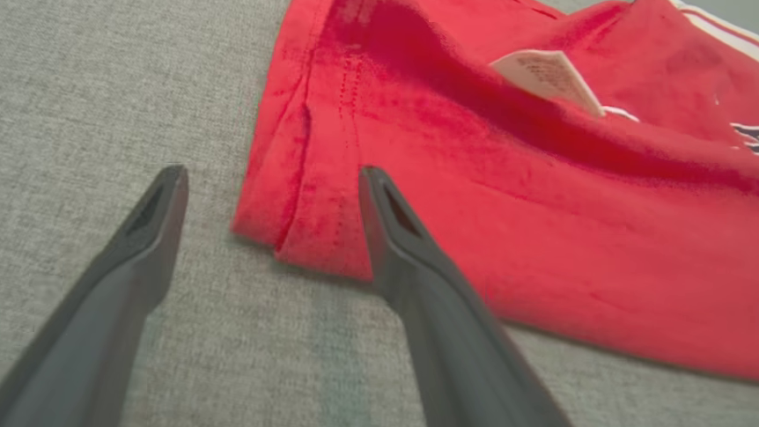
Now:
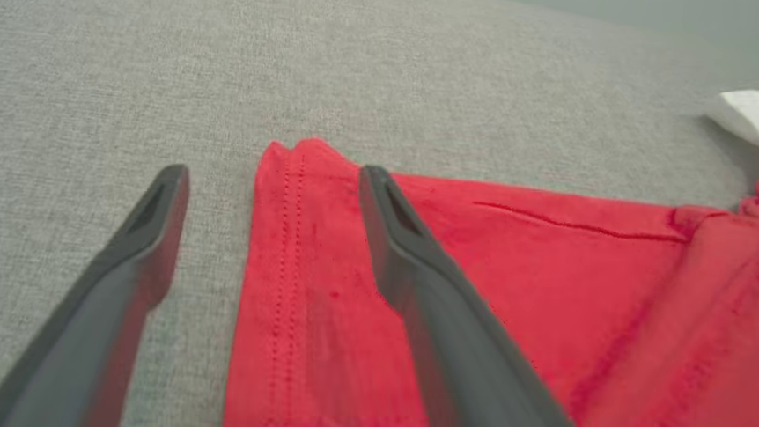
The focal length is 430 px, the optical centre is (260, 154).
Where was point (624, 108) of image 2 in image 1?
hidden
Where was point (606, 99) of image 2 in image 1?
hidden
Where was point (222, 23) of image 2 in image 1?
out of view
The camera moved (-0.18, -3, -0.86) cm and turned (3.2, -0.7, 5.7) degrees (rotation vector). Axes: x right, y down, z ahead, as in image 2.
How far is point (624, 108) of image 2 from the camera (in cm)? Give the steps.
Match in image 1: hidden, so can't triangulate
Depth by eye ≈ 23.9 cm
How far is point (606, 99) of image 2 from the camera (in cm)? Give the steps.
Match in image 1: hidden, so can't triangulate
Depth by eye ≈ 24.3 cm
